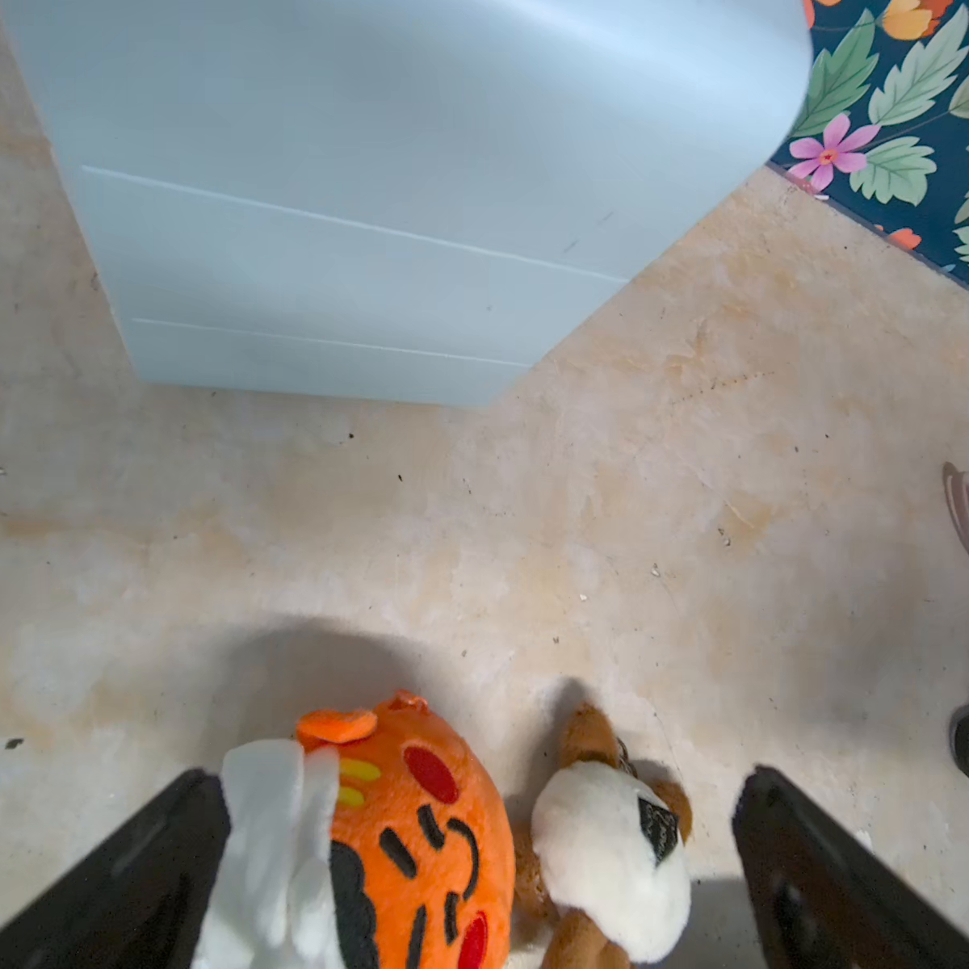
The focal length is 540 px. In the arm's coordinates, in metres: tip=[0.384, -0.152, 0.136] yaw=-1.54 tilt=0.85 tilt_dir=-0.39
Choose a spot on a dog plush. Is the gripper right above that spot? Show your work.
Dog plush: pixel (614, 847)
Where the gripper would land: (375, 736)
Error right in the picture ≈ 0.089 m
Error up in the picture ≈ -0.039 m
Picture right, in the arm's axes = (cos(yaw), sin(yaw)) = (cos(-1.54), sin(-1.54)) = (0.031, -1.000)
Picture up, in the arm's axes = (-sin(yaw), cos(yaw)) = (1.000, 0.031)
Move = error right · picture right + error up · picture up = 0.089 · (0.031, -1.000) + (-0.039) · (1.000, 0.031) = (-0.036, -0.090) m
Target = tip + move = (0.384, -0.152) + (-0.036, -0.090) = (0.348, -0.242) m
Distance to move = √((-0.036)² + (-0.090)²) = 0.097 m
Lined up (within 0.02 m)? 0.097 ≥ 0.02, so no
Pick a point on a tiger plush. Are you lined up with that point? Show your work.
Tiger plush: pixel (411, 831)
Where the gripper would land: (375, 736)
Error right in the picture ≈ 0.008 m
Error up in the picture ≈ -0.021 m
Picture right, in the arm's axes = (cos(yaw), sin(yaw)) = (cos(-1.54), sin(-1.54)) = (0.031, -1.000)
Picture up, in the arm's axes = (-sin(yaw), cos(yaw)) = (1.000, 0.031)
Move = error right · picture right + error up · picture up = 0.008 · (0.031, -1.000) + (-0.021) · (1.000, 0.031) = (-0.021, -0.009) m
Target = tip + move = (0.384, -0.152) + (-0.021, -0.009) = (0.363, -0.161) m
Distance to move = √((-0.021)² + (-0.009)²) = 0.023 m
Lined up (within 0.02 m)? 0.023 ≥ 0.02, so no
